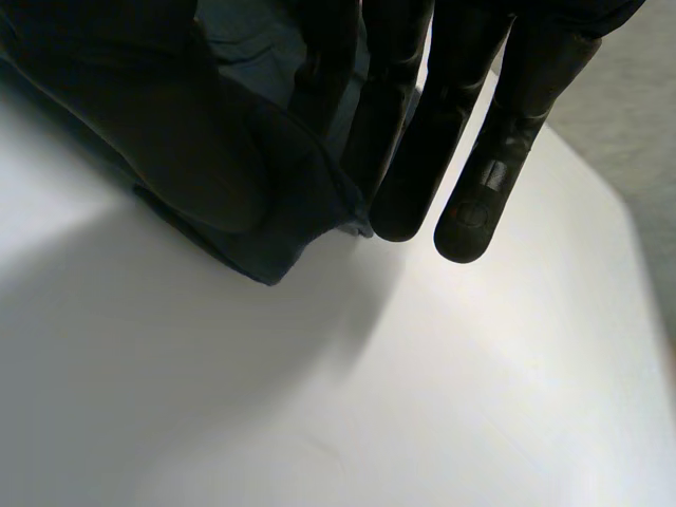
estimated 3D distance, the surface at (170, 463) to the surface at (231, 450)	19 millimeters
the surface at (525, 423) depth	231 millimeters
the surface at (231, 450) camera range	135 millimeters
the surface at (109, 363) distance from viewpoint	125 millimeters
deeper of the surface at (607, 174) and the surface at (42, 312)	the surface at (607, 174)
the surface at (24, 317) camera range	118 millimeters
